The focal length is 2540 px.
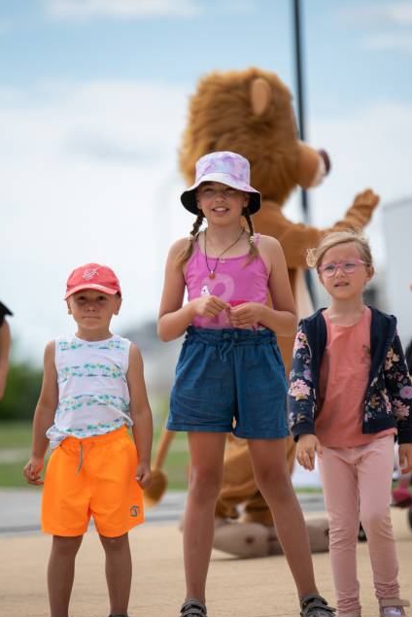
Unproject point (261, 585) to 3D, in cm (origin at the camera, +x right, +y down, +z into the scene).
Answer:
(26, 129, 1188)

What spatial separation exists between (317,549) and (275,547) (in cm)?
24

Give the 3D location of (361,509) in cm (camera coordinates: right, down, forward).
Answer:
(55, 71, 903)

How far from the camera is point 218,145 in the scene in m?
14.6

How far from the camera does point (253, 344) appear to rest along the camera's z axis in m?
9.94

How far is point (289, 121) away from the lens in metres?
15.0

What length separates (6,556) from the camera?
16.0 m

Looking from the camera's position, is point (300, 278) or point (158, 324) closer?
point (158, 324)

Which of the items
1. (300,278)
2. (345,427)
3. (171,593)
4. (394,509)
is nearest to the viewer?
(345,427)

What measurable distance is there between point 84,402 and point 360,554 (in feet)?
16.6

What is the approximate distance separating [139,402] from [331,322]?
790 mm

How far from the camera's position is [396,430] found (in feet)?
30.4

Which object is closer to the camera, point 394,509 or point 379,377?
point 379,377

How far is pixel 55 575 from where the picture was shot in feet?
30.5

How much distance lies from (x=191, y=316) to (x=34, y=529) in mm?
10316

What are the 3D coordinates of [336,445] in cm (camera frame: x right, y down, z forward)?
(47, 50, 921)

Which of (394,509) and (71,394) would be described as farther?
(394,509)

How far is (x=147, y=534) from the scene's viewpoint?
17.7 m

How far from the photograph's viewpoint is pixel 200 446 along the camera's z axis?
983 centimetres

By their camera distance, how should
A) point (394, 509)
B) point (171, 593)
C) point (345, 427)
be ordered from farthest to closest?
point (394, 509)
point (171, 593)
point (345, 427)

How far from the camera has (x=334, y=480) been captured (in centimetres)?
918

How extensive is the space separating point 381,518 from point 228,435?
19.3 ft

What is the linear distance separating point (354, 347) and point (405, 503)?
714cm
